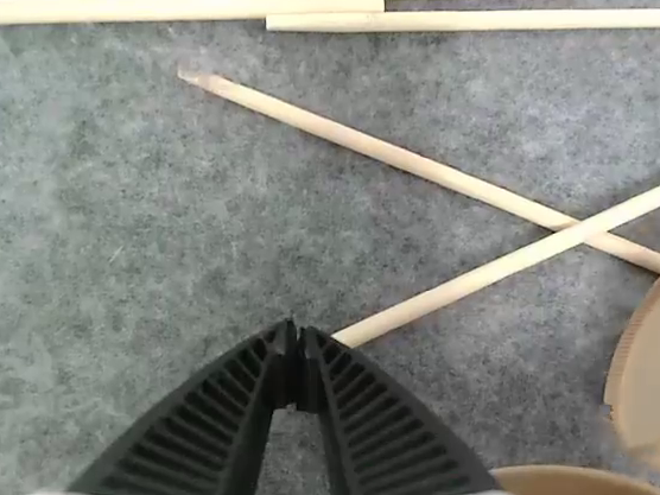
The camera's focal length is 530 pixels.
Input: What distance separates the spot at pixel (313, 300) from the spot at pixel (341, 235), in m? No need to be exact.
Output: I get 0.02 m.
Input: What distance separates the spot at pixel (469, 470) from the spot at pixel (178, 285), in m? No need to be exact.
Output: I get 0.10 m.
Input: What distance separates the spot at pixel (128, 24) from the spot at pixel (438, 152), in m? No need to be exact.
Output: I get 0.11 m.
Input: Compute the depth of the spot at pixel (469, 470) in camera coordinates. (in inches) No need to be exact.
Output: Approximately 3 in.
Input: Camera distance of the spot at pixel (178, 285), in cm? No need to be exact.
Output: The depth is 16 cm.
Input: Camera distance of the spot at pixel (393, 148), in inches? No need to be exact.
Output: Around 6 in.
